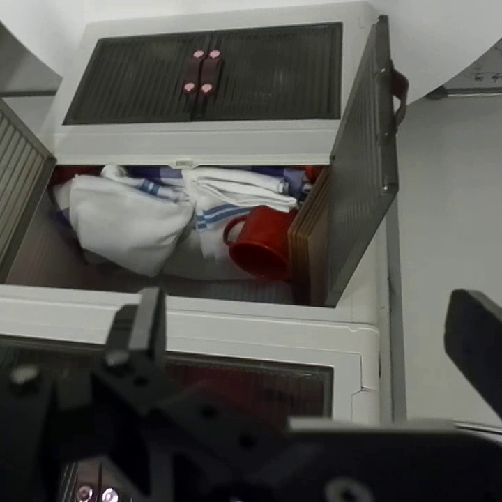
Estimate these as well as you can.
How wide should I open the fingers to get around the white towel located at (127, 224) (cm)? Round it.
16

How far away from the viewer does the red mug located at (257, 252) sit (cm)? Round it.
68

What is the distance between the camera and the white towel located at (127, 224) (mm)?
718

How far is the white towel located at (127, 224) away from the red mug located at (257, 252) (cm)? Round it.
19

